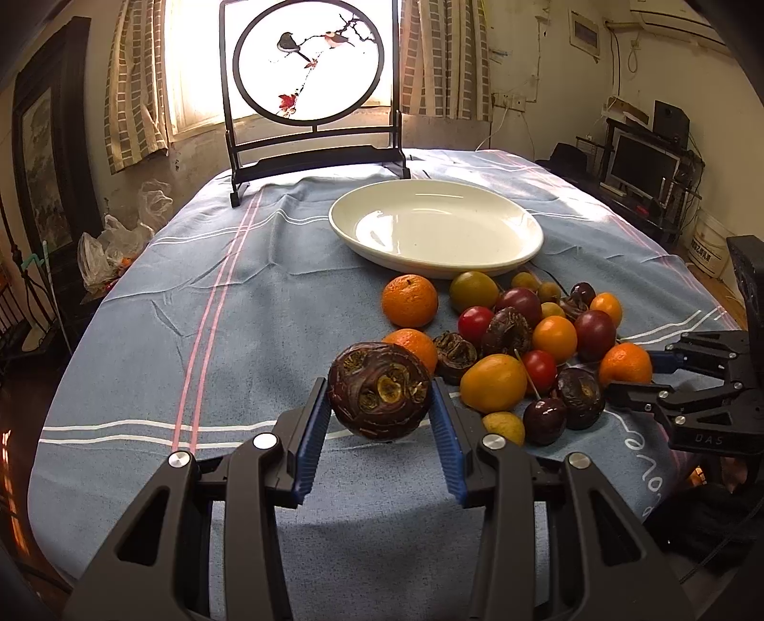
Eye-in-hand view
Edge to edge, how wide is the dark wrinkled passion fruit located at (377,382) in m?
0.039

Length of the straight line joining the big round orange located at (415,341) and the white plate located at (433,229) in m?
0.219

